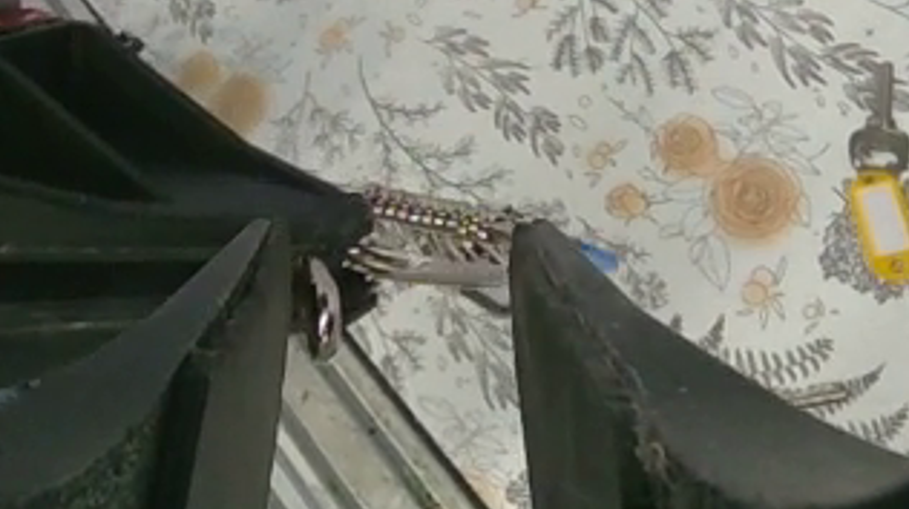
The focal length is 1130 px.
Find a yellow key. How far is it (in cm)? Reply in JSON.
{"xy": [878, 202], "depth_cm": 47.8}
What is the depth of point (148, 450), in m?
0.078
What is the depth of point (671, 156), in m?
0.527
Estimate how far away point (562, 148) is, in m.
0.551
